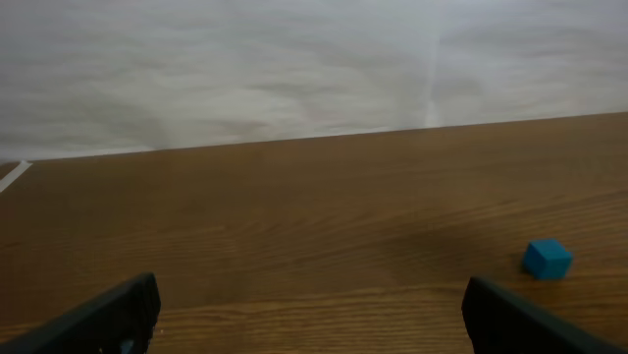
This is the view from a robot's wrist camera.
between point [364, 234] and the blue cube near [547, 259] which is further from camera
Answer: point [364, 234]
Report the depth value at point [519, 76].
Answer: 603 mm
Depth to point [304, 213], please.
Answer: 420 mm
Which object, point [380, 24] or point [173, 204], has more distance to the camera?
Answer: point [380, 24]
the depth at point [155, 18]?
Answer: 499 mm
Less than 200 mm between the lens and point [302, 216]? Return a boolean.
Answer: false
